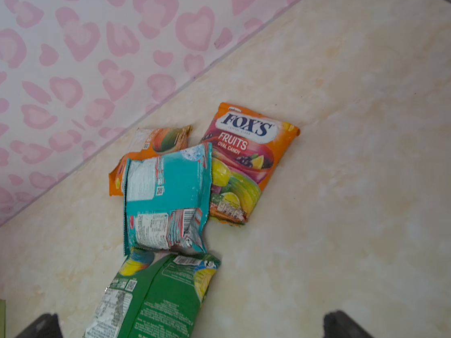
Packing a shelf left to right in the order shown in the photo, does the orange packet @ (157, 142) go in after or before the red-orange packet @ (245, 156)? before
With the camera's rightward direction counted as positive, is the sideways correction the gripper needs to line up with the orange packet @ (157, 142) negative or positive? negative
If this photo were printed on clear film and viewed from the back, would the green packet @ (140, 329) be on the right or left of the red-orange packet @ (245, 156)? right
Suppose a half-photo thumbnail must include the green packet @ (140, 329). Which half, right or left, should it show? left
